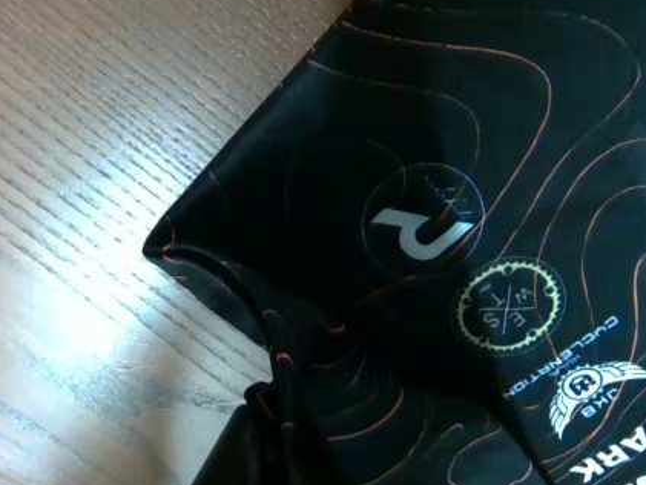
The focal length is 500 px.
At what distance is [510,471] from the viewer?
0.740 feet

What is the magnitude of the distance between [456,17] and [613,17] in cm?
4.7

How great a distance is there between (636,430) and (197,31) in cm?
24.2

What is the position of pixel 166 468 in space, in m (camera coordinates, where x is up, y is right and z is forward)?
(-0.109, -0.075, 0.230)

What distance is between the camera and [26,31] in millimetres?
156

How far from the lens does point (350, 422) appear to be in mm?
203

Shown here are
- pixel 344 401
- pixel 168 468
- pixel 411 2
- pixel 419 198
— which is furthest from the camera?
pixel 168 468

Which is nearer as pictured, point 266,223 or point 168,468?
point 266,223

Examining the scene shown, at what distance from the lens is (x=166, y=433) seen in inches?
8.74

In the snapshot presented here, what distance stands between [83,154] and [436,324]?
0.147m

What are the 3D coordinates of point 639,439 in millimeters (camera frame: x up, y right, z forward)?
(-87, 138, 229)

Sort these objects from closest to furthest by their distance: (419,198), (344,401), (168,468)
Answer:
(419,198) < (344,401) < (168,468)

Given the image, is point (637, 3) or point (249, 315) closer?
point (637, 3)

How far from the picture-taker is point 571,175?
7.20 inches

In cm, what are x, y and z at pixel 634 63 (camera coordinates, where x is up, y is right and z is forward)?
(5.7, 9.8, 16.9)

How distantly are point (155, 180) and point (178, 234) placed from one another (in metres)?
0.022

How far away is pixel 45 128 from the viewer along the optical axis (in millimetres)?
168

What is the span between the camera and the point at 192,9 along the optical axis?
15.8 centimetres

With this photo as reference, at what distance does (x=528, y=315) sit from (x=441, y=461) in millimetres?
74

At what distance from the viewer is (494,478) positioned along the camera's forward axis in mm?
225

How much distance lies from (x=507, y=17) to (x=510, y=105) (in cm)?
2.7

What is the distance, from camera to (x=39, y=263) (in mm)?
187
